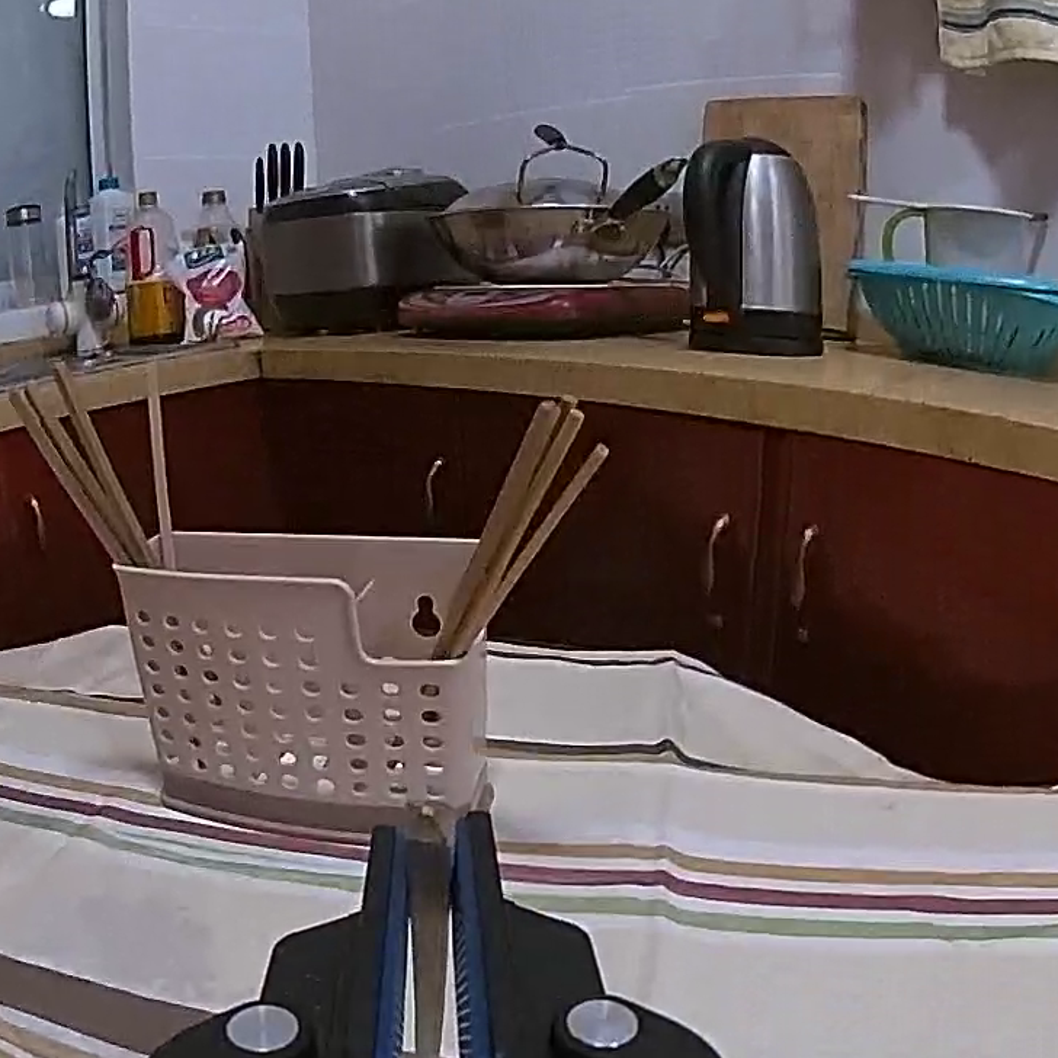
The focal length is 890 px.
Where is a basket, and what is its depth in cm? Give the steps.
Position in the image: (295, 691)
Edge pixels: (300, 536), (300, 823)
Size in pixels = 823 - 536 = 287 px
Actual size ≈ 15.1 cm
Depth = focal length · actual size / size in pixels = 890 · 15.1 / 287 = 46.8 cm
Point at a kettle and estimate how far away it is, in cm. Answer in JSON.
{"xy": [756, 291], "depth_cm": 80.5}
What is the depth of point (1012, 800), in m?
0.432
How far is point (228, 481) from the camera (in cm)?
116.9
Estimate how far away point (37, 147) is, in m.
1.470
